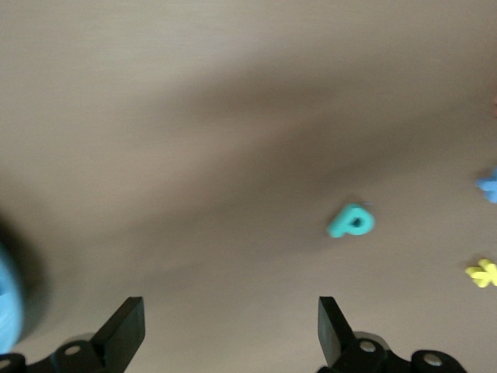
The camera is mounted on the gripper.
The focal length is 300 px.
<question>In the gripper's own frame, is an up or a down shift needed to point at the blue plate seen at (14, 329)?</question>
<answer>It's down in the gripper's frame.</answer>
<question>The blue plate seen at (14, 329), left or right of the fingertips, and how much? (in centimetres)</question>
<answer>Approximately 17.1 cm left.</answer>
